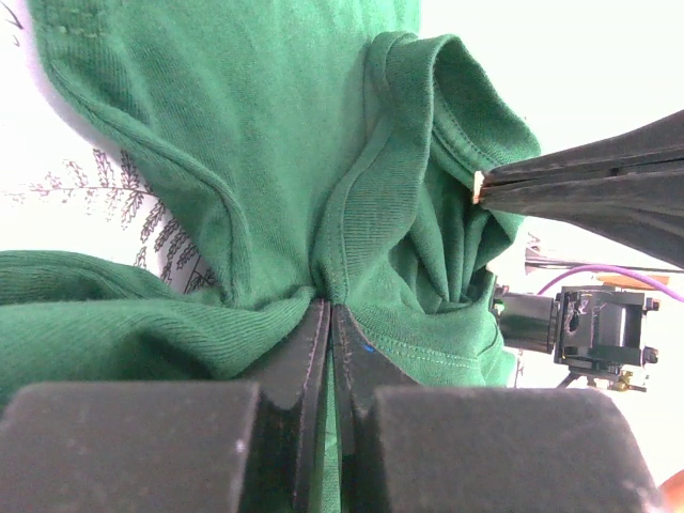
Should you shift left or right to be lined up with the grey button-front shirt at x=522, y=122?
I can't find the grey button-front shirt in this picture.
